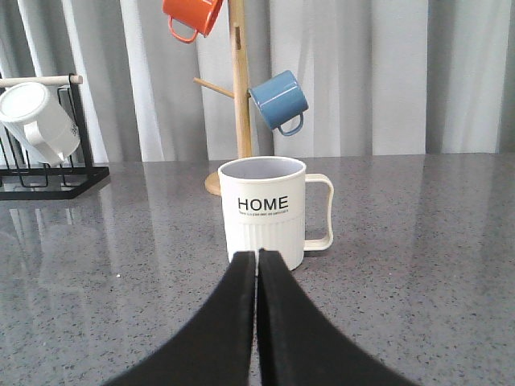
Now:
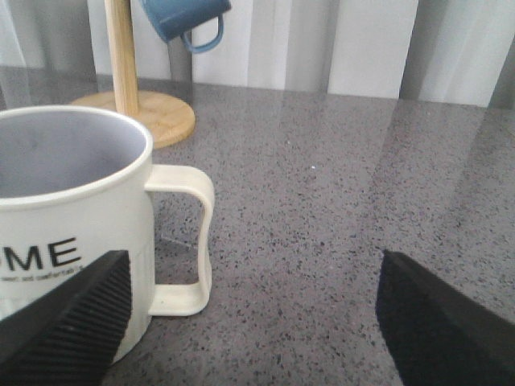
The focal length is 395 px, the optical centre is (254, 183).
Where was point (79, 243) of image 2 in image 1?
[288, 199]
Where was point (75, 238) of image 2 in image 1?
[287, 196]
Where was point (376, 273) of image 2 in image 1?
[420, 236]
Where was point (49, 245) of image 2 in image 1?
[279, 198]
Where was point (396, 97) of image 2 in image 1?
[423, 153]
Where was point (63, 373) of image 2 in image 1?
on the gripper
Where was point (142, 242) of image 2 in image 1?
[303, 206]
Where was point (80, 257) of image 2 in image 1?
[287, 205]
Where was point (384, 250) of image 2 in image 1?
[424, 227]
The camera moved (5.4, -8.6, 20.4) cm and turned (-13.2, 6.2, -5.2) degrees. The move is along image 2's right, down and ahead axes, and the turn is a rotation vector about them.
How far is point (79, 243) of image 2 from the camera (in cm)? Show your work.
Same point in image 1: (288, 199)
Lens distortion: small
Corrected for the turn = (288, 199) rotated by (13.2, -6.2, 5.2) degrees = (248, 108)
Shift in x = 248 - 79 = 169 px
Pixels from centre = 248 - 254 = -6 px
Depth = (focal length * move right - pixels from centre * move ahead) / shift = (395 * 5.4 - (-6) * 20.4) / 169 = (2133 - (-122.4)) / 169 = 2255.4 / 169 = 13.3 cm
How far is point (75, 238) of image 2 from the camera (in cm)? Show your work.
Same point in image 1: (287, 196)
Lens distortion: small
Corrected for the turn = (287, 196) rotated by (13.2, -6.2, 5.2) degrees = (247, 105)
Shift in x = 247 - 75 = 172 px
Pixels from centre = 247 - 254 = -7 px
Depth = (focal length * move right - pixels from centre * move ahead) / shift = (395 * 5.4 - (-7) * 20.4) / 172 = (2133 - (-142.8)) / 172 = 2275.8 / 172 = 13.2 cm
